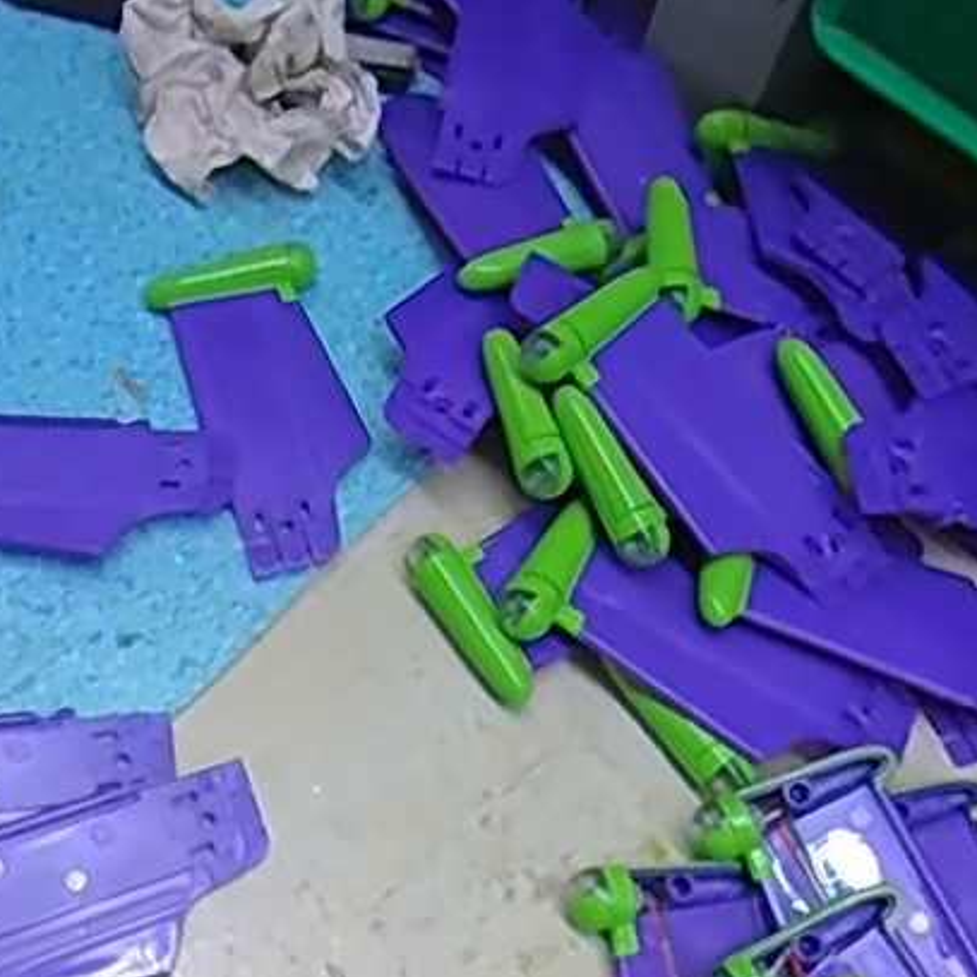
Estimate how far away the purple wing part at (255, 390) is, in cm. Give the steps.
Endpoints: (223, 257), (319, 565)
Actual span ≈ 8.0 cm
Span in the image = √((319 − 223)² + (565 − 257)²) = 323 px
Focal length ≈ 1350 px
Depth = focal length × actual span / span in the image = 1350 × 8.0 / 323 = 33.4 cm
